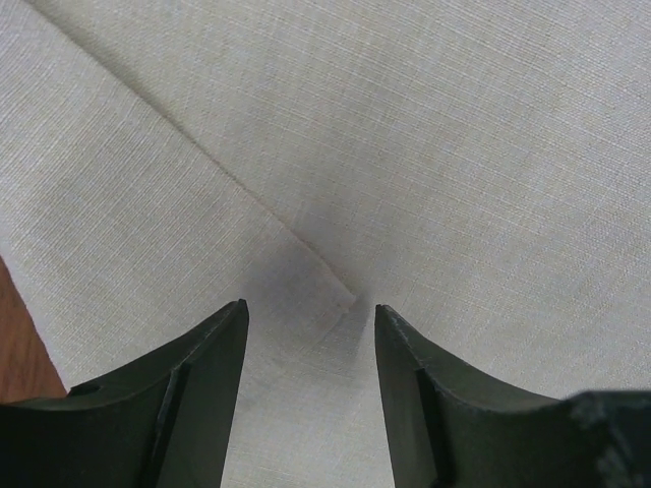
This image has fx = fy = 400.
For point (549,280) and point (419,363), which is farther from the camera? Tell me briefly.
Point (549,280) is further.
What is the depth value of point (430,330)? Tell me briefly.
Somewhere near 16.9 centimeters.
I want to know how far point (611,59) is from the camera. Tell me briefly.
Maybe 13.4 centimeters.
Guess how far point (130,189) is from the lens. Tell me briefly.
Estimated at 14.8 centimeters.
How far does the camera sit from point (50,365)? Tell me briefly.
The camera is 17.5 centimeters from point (50,365).
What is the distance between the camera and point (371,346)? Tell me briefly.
The depth is 17.1 centimeters.
